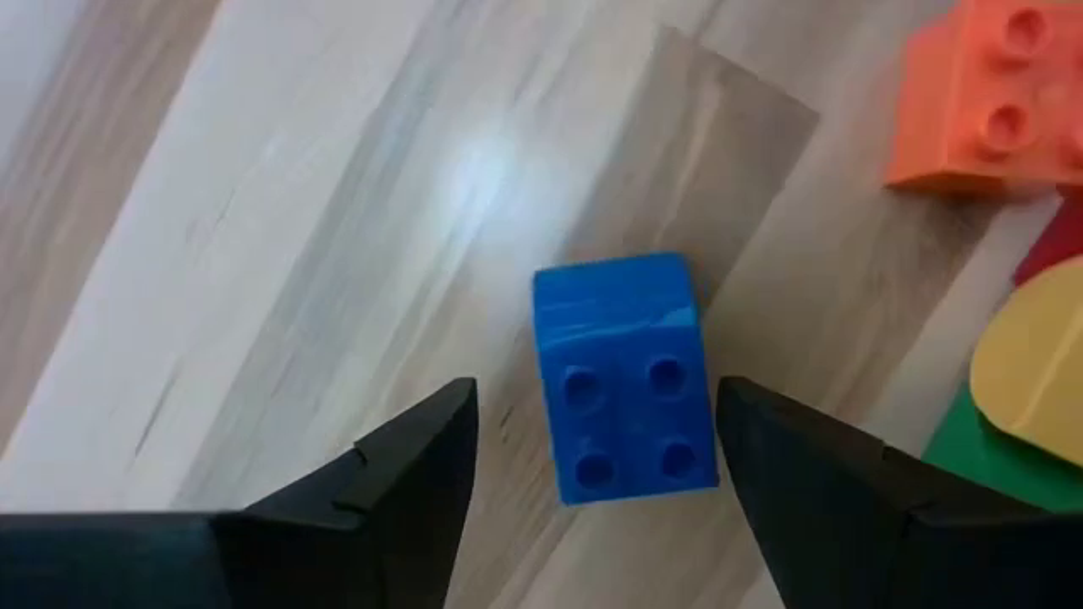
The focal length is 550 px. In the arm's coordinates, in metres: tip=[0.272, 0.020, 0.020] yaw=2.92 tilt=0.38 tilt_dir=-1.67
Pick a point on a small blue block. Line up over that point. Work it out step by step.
Small blue block: at (615, 305)
Where the gripper would land: (597, 404)
Offset right in the image: about 0.003 m
Offset up in the image: about 0.019 m
Image right, in the arm's axes = (cos(yaw), sin(yaw)) = (cos(2.92), sin(2.92)) = (-0.976, 0.220)
Image up, in the arm's axes = (-sin(yaw), cos(yaw)) = (-0.220, -0.976)
Move = offset right * image right + offset up * image up = 0.003 * (-0.976, 0.220) + 0.019 * (-0.220, -0.976) = (-0.007, -0.018) m
Target = tip + move = (0.272, 0.020) + (-0.007, -0.018) = (0.265, 0.002) m
Length of the move = sqrt((-0.007)^2 + (-0.018)^2) = 0.019 m
Lined up before the move (within 0.02 m)? 0.019 < 0.02, so yes
